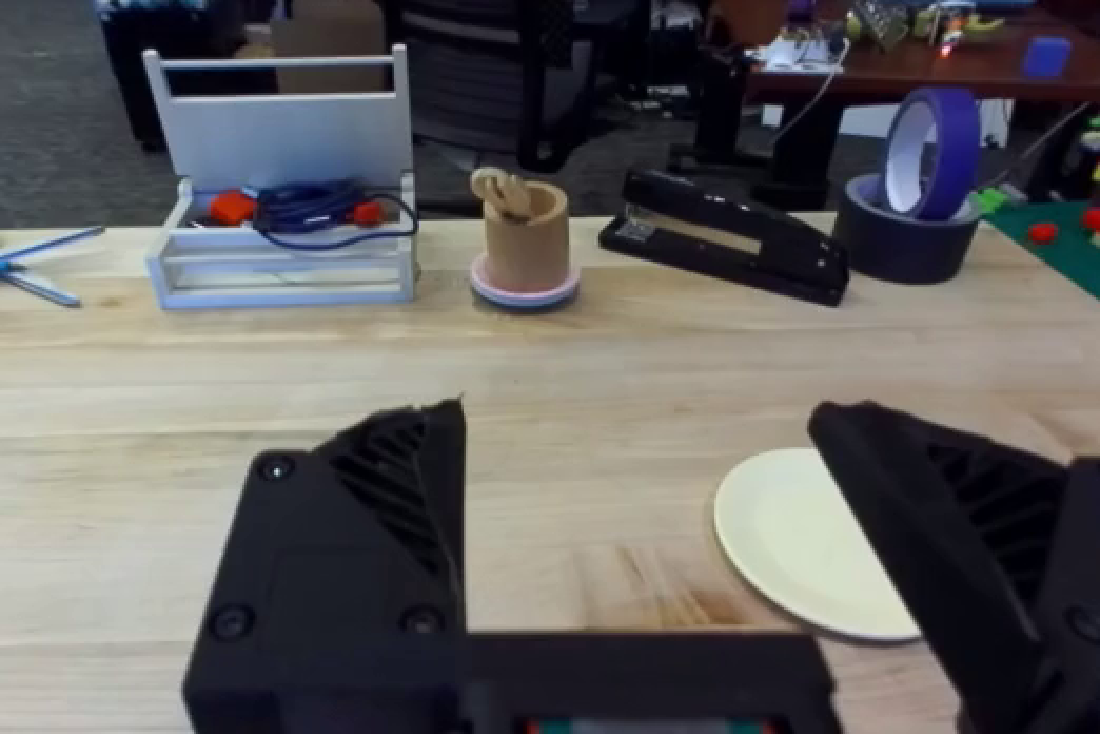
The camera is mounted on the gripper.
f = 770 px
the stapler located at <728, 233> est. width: 56 millimetres
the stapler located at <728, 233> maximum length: 168 millimetres
